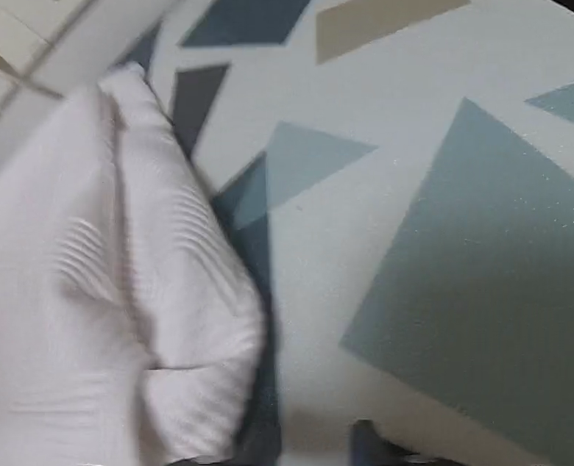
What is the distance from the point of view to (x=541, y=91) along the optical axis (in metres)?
0.22

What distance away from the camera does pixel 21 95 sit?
0.48 m

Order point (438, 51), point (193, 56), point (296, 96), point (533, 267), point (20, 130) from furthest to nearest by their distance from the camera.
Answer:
point (20, 130) > point (193, 56) > point (296, 96) > point (438, 51) > point (533, 267)

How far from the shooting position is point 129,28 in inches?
18.93

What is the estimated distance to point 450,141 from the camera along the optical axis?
0.787 feet

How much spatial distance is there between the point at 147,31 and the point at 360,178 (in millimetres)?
330

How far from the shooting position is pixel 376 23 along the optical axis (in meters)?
0.31

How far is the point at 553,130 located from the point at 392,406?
0.13 metres

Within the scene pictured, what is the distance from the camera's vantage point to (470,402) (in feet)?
0.59

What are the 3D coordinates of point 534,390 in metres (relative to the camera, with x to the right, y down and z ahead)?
(0.084, 0.052, 0.169)

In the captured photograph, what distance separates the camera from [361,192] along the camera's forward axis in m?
0.26

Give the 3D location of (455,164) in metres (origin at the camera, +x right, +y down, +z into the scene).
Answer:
(0.073, -0.031, 0.233)

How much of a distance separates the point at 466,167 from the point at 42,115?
433mm

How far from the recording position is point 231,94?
1.187ft

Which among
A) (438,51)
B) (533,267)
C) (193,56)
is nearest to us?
(533,267)

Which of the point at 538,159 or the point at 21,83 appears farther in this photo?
the point at 21,83

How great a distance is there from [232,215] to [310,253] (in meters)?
0.06

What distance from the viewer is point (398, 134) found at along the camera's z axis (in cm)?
26.0

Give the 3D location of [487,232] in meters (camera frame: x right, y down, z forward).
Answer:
(0.079, -0.001, 0.209)

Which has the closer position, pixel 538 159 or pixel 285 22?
pixel 538 159

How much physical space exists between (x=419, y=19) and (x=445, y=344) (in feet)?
0.61

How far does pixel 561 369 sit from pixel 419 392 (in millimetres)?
54

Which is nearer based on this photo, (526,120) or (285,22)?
(526,120)
